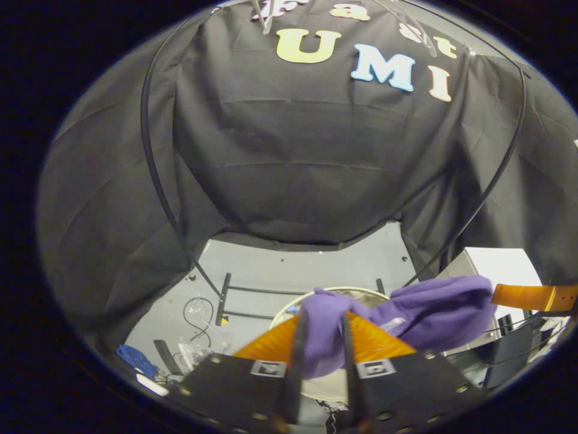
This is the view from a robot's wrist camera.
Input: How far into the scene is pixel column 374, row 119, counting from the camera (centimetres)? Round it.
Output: 78 cm
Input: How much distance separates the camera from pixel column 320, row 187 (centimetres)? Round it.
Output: 98 cm
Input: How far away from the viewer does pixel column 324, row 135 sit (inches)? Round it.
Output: 33 in
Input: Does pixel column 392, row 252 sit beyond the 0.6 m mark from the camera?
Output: yep
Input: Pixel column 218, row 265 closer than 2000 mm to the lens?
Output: yep
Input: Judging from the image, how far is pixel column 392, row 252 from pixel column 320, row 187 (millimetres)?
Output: 673 mm
